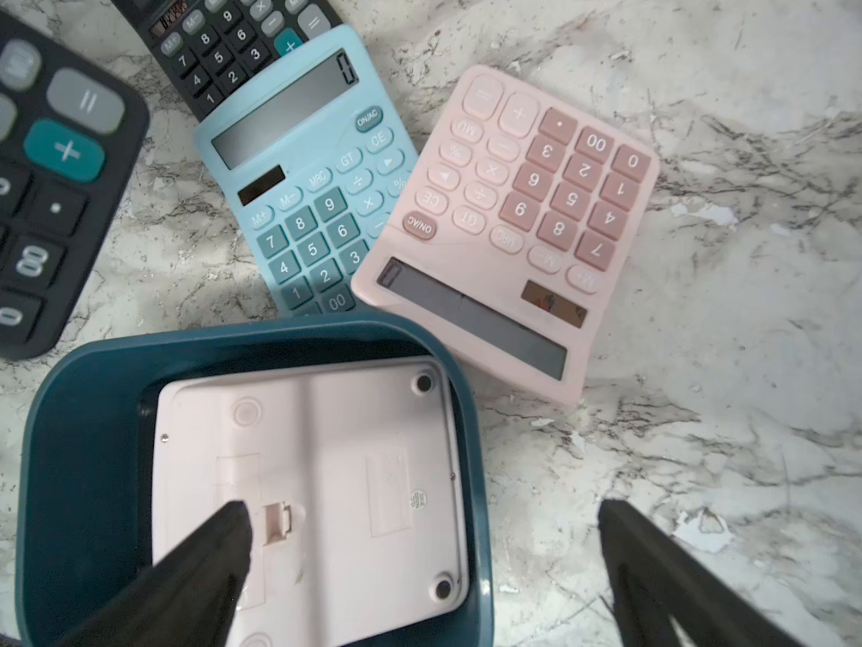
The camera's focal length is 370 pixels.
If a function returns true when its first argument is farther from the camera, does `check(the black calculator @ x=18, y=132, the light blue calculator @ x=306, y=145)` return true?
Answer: no
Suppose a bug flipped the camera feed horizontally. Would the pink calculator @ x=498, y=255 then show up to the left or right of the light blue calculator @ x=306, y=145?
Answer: left
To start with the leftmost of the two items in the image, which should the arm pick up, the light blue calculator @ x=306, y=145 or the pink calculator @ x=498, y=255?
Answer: the light blue calculator
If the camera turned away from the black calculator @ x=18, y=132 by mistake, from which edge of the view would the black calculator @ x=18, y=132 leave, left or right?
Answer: left
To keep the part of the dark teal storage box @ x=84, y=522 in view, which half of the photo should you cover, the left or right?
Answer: right
